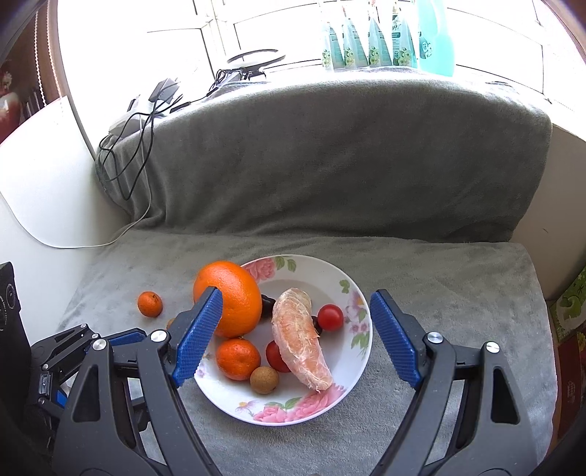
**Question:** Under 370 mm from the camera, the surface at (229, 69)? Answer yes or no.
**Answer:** no

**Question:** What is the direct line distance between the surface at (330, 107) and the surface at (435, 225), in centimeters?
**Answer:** approximately 20.1 cm

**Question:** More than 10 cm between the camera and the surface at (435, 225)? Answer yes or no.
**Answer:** yes

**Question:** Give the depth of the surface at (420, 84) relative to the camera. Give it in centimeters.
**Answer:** approximately 16.3 cm

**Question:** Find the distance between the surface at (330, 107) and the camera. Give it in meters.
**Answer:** approximately 0.207 m

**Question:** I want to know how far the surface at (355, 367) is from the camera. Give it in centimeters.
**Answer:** approximately 15.2 cm

